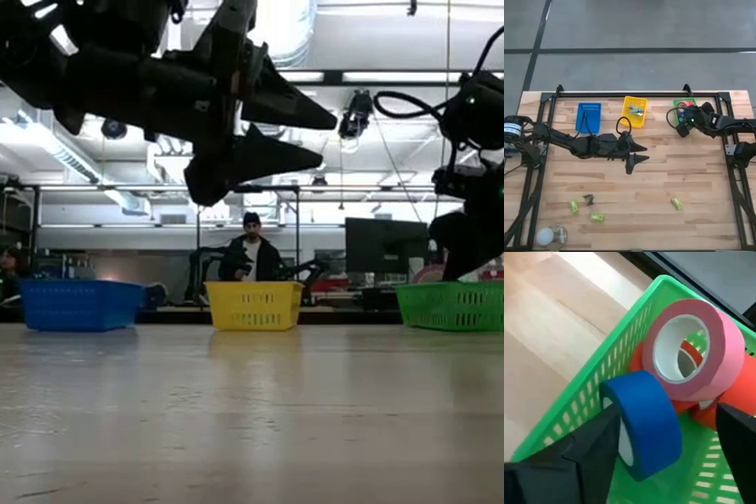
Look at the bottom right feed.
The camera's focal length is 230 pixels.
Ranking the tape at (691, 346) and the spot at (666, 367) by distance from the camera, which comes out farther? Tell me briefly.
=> Looks like the tape at (691, 346).
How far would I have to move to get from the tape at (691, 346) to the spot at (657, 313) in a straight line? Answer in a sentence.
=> It's about 37 millimeters.
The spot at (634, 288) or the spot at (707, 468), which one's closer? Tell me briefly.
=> The spot at (707, 468), by the look of it.
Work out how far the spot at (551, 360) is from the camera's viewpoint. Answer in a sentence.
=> Its depth is about 179 millimeters.
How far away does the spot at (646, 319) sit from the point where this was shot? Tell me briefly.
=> Maybe 165 millimeters.
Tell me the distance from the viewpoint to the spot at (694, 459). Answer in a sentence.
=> The depth is 172 millimeters.
